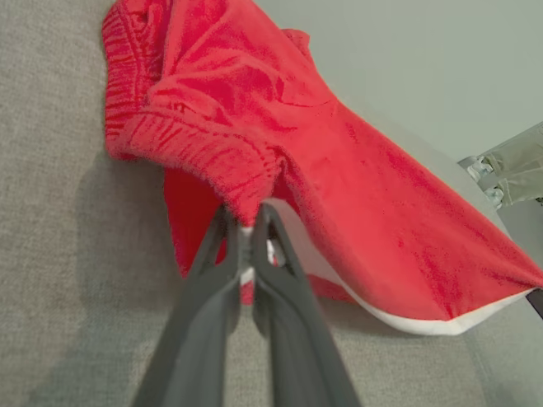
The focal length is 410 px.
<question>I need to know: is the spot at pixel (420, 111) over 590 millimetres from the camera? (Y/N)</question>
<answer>Y</answer>
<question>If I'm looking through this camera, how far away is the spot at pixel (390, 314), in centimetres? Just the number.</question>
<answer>22.1</answer>
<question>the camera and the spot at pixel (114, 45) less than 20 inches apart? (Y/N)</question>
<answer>Y</answer>
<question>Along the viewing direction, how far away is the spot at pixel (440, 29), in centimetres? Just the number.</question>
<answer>76.7</answer>
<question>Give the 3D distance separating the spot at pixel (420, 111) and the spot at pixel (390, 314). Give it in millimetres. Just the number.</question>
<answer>850</answer>
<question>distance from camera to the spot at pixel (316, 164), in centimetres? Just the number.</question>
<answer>23.9</answer>
